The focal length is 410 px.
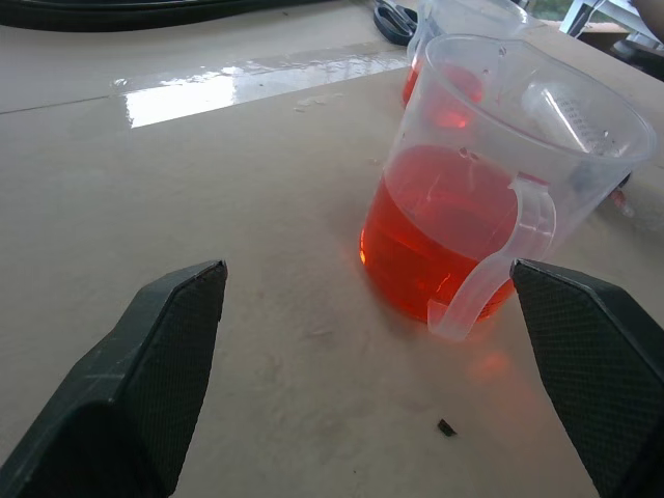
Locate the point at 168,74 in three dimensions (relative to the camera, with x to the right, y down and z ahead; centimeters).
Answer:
(-10.9, -11.9, 27.3)

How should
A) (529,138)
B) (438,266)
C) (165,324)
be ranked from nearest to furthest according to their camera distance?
1. (165,324)
2. (529,138)
3. (438,266)

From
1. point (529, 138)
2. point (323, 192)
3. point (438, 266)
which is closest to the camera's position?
point (529, 138)

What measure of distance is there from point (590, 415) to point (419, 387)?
0.290 feet

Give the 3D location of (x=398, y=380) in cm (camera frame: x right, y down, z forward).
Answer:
(2.5, 4.9, 15.6)

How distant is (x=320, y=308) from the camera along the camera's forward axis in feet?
0.562

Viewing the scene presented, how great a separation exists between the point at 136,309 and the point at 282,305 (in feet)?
0.328

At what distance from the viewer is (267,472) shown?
125 mm

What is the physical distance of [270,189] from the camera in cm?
21.5

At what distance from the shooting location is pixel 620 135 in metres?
0.143

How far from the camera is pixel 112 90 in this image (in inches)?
9.80

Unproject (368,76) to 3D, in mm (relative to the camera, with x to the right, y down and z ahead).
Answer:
(30, -143, 333)

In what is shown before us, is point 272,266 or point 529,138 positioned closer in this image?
point 529,138

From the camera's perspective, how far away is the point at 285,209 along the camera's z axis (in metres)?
0.207

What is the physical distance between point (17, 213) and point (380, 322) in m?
0.160

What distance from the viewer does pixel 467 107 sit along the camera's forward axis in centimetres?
12.4

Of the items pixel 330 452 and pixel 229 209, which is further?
pixel 229 209

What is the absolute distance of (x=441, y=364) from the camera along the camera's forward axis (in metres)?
0.162

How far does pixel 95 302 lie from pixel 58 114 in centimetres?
13.6

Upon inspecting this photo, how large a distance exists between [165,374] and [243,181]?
160mm

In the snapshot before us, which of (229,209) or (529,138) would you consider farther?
(229,209)

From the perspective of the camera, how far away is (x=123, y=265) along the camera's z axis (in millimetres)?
165

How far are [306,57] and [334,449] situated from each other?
299 millimetres
